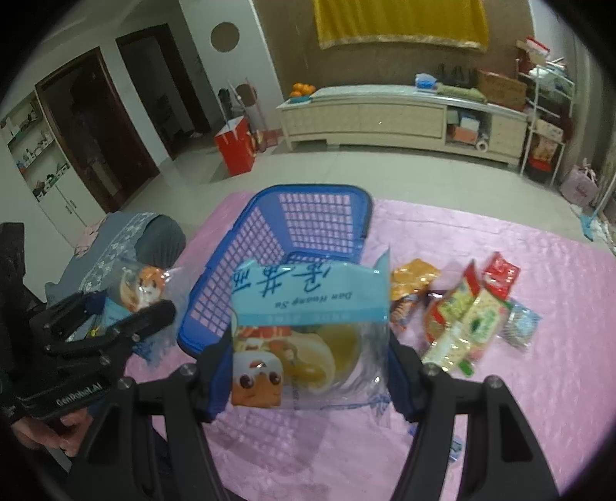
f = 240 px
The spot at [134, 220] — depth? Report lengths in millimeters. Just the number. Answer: 752
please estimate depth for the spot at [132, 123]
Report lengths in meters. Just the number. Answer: 1.736
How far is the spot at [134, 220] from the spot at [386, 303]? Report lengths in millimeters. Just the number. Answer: 1003
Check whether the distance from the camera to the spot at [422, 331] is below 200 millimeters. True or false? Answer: false
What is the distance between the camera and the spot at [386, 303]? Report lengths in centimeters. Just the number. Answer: 9.8
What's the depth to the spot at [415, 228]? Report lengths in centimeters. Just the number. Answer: 40.5
